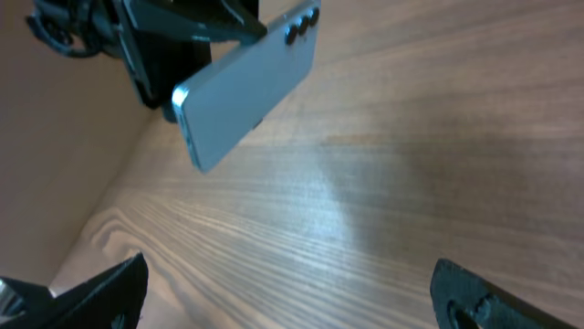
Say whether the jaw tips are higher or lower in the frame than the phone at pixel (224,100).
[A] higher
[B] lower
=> B
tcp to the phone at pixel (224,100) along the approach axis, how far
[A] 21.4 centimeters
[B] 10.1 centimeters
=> B
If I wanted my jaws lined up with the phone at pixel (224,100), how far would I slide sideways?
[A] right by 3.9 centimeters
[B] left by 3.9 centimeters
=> B
